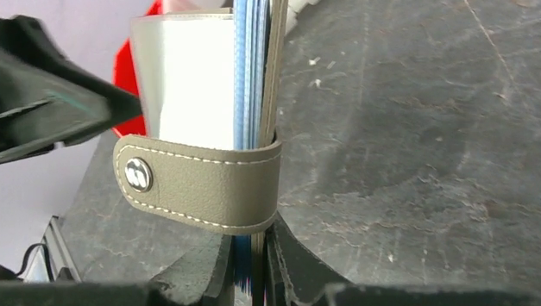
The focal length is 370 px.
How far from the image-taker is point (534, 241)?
0.173 meters

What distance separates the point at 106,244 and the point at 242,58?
0.493m

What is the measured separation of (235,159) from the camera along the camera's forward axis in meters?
0.088

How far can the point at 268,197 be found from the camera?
0.095 metres

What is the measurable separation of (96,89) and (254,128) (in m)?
0.200

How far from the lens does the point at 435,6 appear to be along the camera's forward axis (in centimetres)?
26.1

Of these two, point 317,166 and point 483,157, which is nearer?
point 483,157

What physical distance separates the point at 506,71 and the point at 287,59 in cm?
19.1

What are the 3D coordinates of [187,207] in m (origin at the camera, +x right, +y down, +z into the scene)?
(-0.021, 0.014, 0.095)

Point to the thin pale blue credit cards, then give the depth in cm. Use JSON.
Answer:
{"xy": [250, 52], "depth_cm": 9.5}

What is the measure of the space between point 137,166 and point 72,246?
60.9 cm

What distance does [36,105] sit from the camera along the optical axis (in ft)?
0.727

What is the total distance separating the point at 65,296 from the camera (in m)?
0.032

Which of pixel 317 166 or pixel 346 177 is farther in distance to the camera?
pixel 317 166

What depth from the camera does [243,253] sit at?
104 mm

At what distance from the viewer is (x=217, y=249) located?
0.098 metres

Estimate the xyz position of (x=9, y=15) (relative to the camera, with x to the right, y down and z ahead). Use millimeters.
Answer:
(-462, -245, 650)
